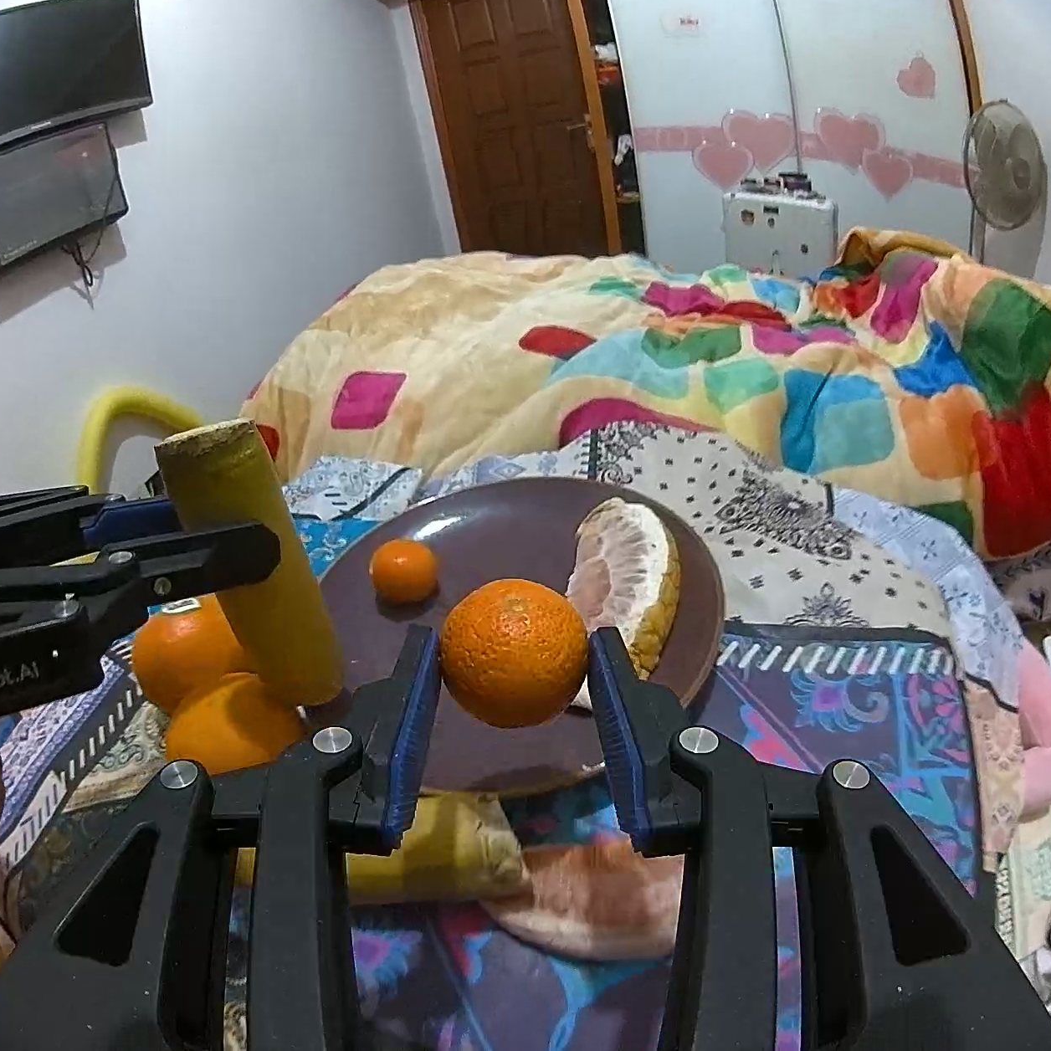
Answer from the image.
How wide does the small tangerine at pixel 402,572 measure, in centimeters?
It's about 3 centimeters across.

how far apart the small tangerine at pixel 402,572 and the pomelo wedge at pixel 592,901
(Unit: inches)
Best guess: 7 inches.

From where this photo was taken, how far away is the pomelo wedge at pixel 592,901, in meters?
It's 0.12 meters away.

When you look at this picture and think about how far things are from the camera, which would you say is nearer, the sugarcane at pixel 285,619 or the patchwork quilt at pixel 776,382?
Should be the sugarcane.

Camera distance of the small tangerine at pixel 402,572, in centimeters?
It's about 24 centimeters away.

